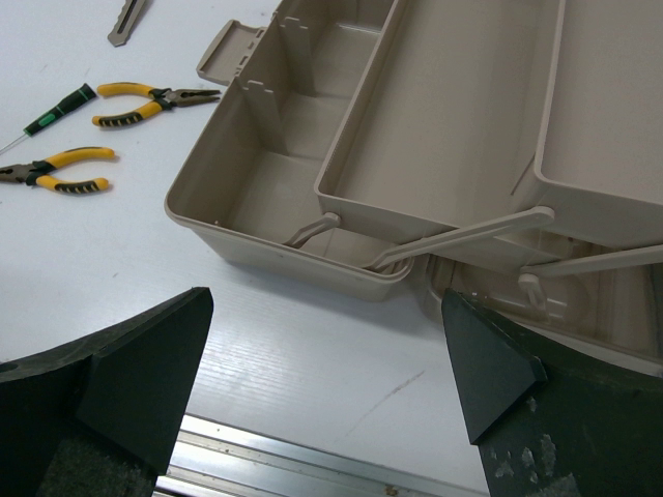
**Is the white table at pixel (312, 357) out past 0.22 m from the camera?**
yes

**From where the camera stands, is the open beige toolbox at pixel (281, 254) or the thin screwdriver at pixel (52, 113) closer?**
The open beige toolbox is the nearer one.

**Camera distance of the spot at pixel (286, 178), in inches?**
That's 18.6 in.

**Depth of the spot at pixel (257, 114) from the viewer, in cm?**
Around 43.4 cm.

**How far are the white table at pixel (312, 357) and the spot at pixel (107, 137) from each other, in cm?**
roughly 38.3 cm

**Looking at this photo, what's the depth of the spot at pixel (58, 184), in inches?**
The camera is 18.3 in from the spot at pixel (58, 184).

